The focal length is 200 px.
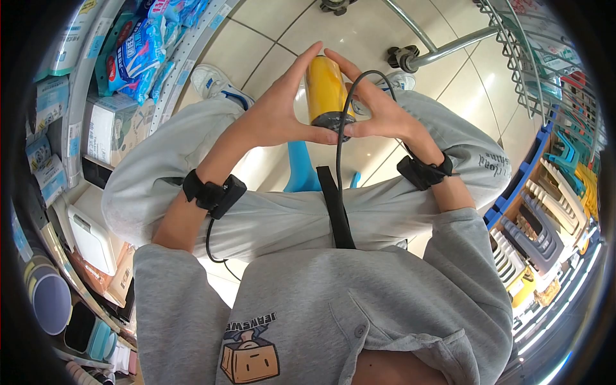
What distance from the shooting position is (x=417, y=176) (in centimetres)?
31.4

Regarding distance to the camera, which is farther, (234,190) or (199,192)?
(234,190)

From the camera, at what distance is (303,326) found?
17.7 cm

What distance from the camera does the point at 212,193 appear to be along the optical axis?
0.228m

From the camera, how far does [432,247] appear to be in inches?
11.57

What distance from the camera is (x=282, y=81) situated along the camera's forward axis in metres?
0.214

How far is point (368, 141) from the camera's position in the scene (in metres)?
0.699

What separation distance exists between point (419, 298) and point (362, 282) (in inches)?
2.96

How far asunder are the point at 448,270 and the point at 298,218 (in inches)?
10.52

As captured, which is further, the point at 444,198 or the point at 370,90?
the point at 444,198

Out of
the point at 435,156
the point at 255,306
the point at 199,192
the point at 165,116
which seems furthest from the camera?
the point at 165,116

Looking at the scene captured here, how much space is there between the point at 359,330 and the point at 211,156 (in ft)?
0.848

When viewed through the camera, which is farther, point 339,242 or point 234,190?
point 339,242

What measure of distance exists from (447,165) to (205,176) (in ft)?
1.137

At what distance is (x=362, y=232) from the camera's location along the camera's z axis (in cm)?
38.2

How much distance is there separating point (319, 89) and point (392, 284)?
257mm

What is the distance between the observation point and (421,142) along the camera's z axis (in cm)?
24.8

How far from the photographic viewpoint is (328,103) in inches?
8.54

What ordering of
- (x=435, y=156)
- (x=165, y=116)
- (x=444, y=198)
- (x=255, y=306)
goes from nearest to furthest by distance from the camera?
1. (x=255, y=306)
2. (x=435, y=156)
3. (x=444, y=198)
4. (x=165, y=116)

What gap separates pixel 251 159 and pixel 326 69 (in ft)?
1.798

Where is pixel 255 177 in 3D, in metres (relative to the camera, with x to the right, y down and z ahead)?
(-0.220, -0.067, 0.736)

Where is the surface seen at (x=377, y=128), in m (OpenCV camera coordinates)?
(0.080, -0.082, 0.225)

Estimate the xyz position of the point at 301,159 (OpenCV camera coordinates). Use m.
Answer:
(-0.029, -0.094, 0.525)
